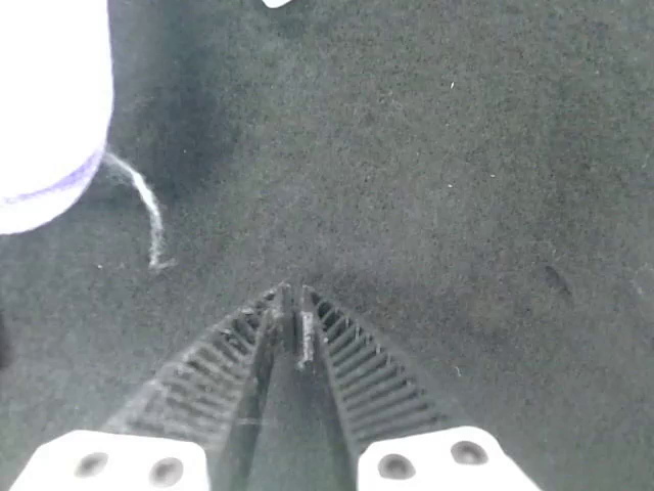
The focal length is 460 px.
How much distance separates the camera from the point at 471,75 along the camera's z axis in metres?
0.164

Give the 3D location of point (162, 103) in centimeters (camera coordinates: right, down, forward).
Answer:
(-5.2, -4.5, 15.3)

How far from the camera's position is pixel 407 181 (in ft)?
0.524

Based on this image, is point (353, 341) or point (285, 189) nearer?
point (353, 341)

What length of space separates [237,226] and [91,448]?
8.7cm

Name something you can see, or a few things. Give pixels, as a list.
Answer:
- loose thread (153,217)

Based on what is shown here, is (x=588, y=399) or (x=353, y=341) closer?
(x=353, y=341)

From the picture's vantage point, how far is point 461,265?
15.9 cm

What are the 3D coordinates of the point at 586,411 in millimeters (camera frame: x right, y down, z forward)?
(92, 59, 160)

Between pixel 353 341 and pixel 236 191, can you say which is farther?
pixel 236 191

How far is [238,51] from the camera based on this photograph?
157 mm

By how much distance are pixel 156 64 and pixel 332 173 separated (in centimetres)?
6.9

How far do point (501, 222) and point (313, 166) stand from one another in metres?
0.069

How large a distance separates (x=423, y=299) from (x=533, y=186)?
0.056 m

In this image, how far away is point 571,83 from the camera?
0.167m

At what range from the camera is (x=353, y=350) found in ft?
0.360

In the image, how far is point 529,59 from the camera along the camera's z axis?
16.7cm

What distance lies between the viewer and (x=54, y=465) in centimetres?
7.5
